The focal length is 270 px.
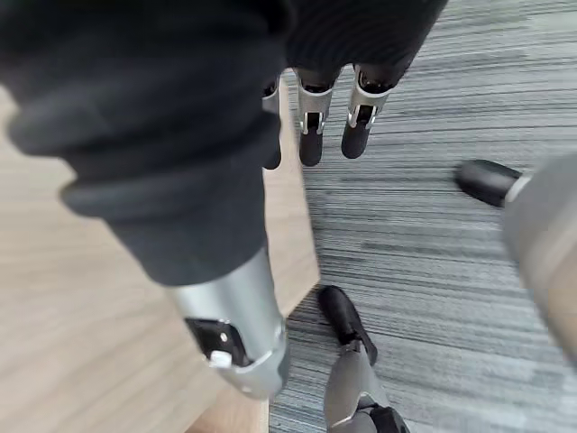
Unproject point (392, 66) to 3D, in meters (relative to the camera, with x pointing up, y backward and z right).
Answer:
(0.044, -0.076, 0.031)

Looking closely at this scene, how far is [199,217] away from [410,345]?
2.131 ft

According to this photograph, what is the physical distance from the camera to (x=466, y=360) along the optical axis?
0.540 meters

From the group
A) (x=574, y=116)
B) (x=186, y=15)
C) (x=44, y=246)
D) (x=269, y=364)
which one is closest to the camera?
(x=186, y=15)

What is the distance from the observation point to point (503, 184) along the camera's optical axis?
0.493 meters

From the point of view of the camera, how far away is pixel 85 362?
0.504 feet

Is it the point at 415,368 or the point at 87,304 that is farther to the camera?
the point at 415,368

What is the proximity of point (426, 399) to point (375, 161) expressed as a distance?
1.675ft

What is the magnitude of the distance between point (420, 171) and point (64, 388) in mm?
606

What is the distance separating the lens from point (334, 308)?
611mm

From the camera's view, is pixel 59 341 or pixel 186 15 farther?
pixel 59 341

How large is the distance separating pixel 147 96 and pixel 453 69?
0.667m

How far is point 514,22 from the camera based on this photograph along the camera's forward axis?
485mm

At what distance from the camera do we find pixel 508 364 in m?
0.514

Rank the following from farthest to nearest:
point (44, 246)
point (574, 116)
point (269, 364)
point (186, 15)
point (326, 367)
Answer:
point (326, 367)
point (574, 116)
point (44, 246)
point (269, 364)
point (186, 15)

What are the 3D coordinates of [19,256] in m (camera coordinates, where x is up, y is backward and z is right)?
(-0.014, -0.131, -0.126)

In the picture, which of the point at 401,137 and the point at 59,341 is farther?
the point at 401,137

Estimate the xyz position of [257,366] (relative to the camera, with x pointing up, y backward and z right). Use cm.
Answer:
(-4.1, -8.0, -0.7)

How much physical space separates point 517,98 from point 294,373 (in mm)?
735

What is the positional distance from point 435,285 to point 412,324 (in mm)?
95

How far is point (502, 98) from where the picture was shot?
50.0cm

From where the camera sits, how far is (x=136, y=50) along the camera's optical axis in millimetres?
35

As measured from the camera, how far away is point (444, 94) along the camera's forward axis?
53.4 cm
